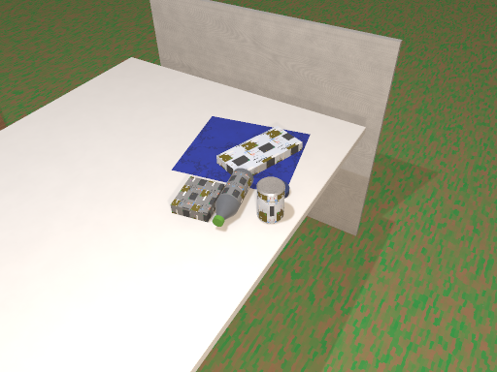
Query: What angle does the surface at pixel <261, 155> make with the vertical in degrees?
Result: 90
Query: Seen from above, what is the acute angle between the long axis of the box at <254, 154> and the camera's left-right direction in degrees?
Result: 38
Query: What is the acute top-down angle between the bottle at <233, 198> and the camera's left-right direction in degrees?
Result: 70
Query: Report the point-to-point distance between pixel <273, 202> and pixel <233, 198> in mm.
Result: 115
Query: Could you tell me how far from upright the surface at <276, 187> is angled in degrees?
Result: 88
